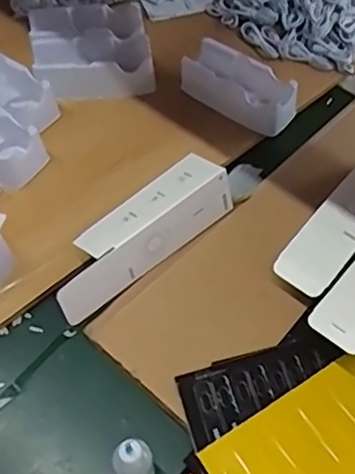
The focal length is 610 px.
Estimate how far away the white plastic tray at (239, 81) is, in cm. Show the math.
Edge pixels: (182, 57), (294, 116)
Actual size: about 18.1 cm
Size in pixels = sqrt((294 - 182)^2 + (116 - 57)^2) = 127 px
Distance from the camera = focal length * actual size / size in pixels = 610 * 18.1 / 127 = 86.9 cm
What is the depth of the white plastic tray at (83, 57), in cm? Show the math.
Edge pixels: (32, 52), (151, 52)
Actual size: about 17.5 cm
Size in pixels = 151 - 32 = 119 px
Distance from the camera = focal length * actual size / size in pixels = 610 * 17.5 / 119 = 89.7 cm
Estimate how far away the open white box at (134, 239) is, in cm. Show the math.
Edge pixels: (56, 298), (226, 171)
Actual size: about 24.5 cm
Size in pixels = sqrt((226 - 56)^2 + (298 - 171)^2) = 212 px
Distance from the camera = focal length * actual size / size in pixels = 610 * 24.5 / 212 = 70.5 cm
